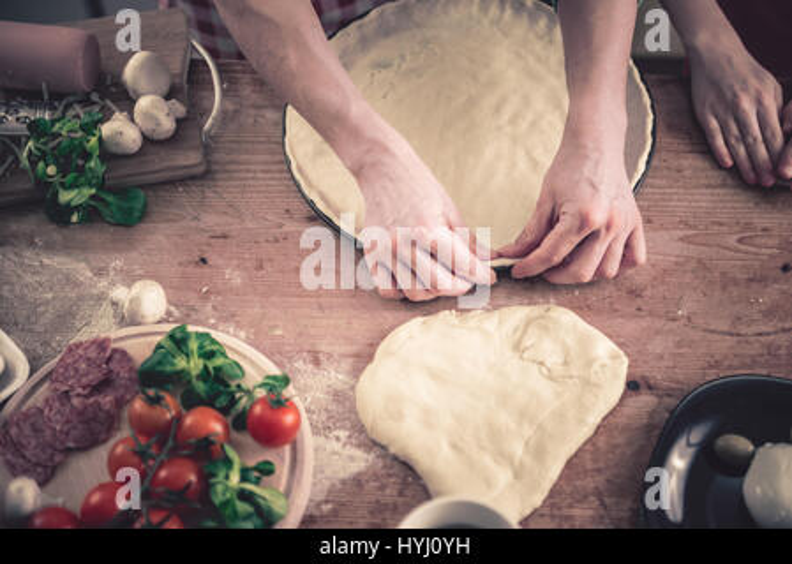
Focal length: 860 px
**Question:** What distance is the cherry tomato at (x=203, y=429) from the camera at?
**Answer:** Approx. 58.8 centimetres

**Question:** Which is more close to camera, the white mushroom at (x=147, y=74) or the raw pizza dough at (x=491, y=400)?
**Answer:** The raw pizza dough

**Question:** Guess how far the green leafy vegetable at (x=76, y=171) is from the lens.
**Answer:** Approx. 68.7 centimetres

**Question:** Give the depth of the salami slice at (x=82, y=365) relative to the camera.
**Answer:** Approx. 62.8 centimetres

**Question:** Where along the depth axis is the point at (x=739, y=164), counting from the camera?
**Answer:** Approx. 70.7 centimetres

